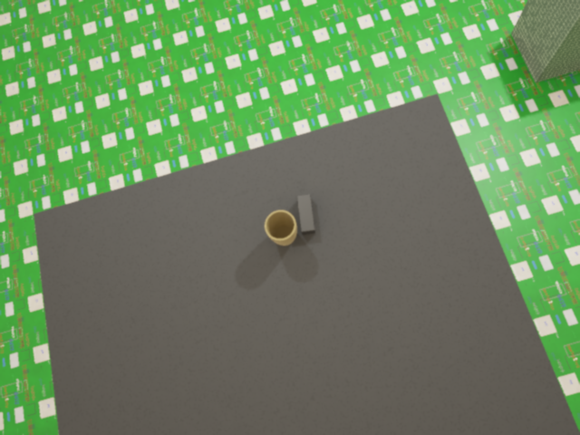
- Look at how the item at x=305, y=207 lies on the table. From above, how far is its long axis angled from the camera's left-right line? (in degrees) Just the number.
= 84
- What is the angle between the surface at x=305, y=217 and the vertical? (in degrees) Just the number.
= 90
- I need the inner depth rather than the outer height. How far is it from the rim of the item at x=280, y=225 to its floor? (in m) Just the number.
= 0.075
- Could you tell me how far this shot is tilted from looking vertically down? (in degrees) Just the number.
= 18
